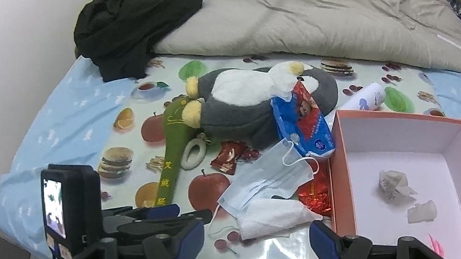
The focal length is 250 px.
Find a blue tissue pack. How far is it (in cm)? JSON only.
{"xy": [304, 122], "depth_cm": 43.5}
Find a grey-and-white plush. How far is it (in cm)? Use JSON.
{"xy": [252, 101], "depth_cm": 46.9}
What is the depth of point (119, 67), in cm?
66.4
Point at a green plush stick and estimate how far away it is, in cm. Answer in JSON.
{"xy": [174, 145], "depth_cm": 49.7}
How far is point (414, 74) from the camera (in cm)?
62.8
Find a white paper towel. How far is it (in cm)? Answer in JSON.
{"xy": [272, 216], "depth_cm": 40.8}
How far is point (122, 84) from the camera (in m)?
0.67
